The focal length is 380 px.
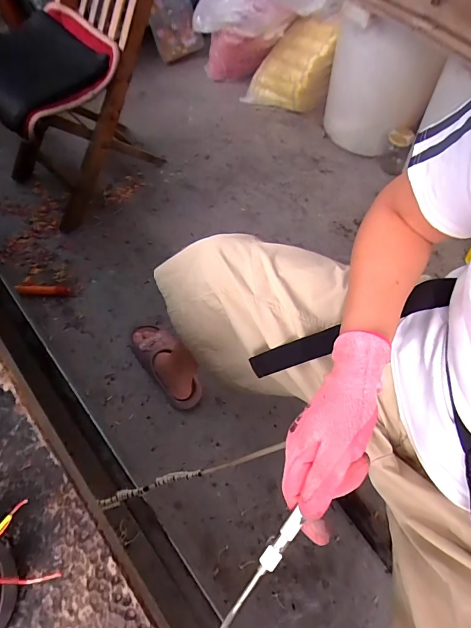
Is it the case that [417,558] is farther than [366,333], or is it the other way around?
[417,558]

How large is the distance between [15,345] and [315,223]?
88.0cm

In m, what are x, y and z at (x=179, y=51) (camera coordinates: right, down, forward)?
(-0.210, -0.986, 1.439)

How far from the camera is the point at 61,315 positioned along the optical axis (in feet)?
3.406

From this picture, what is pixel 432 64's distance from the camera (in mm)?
1066

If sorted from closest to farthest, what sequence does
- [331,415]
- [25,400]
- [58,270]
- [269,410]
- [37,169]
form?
[331,415], [25,400], [269,410], [58,270], [37,169]

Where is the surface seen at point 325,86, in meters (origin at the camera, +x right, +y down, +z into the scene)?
(0.317, -0.800, 1.347)

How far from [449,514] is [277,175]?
3.615 ft

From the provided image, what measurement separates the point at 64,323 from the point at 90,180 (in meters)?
0.459

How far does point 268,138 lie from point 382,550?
1229 mm

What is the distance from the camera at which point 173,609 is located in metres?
0.775

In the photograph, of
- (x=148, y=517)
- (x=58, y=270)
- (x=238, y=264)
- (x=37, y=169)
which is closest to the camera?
(x=238, y=264)

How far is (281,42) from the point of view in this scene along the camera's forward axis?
4.182ft

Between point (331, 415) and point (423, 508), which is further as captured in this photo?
point (423, 508)

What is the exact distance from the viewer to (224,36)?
1.239 m

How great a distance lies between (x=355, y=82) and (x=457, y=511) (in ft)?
3.643

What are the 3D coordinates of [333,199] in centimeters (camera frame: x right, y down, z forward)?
(31.3, -36.4, 122.1)

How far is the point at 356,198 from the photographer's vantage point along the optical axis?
4.030ft

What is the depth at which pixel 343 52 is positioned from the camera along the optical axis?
44.20 inches

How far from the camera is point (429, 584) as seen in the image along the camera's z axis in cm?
38.8

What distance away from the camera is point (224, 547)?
0.785 meters

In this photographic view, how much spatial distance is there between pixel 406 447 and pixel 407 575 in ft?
0.433

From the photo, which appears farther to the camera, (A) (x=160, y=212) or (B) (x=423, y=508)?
(A) (x=160, y=212)
